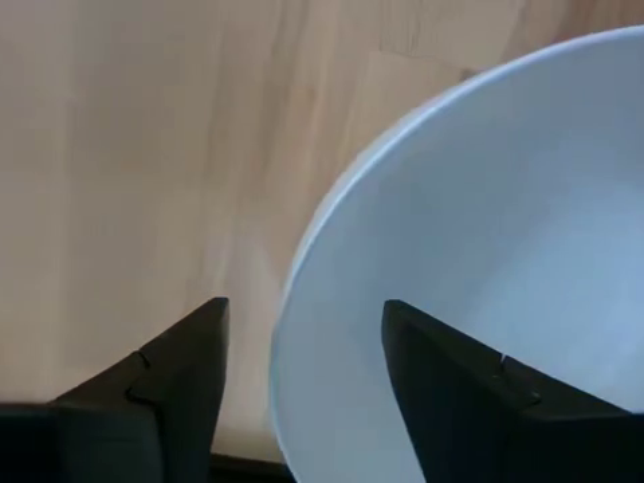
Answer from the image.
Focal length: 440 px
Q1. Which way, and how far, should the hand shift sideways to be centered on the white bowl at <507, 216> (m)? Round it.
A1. 0.07 m to the right

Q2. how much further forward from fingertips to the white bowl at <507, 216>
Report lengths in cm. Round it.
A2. Approximately 4 cm

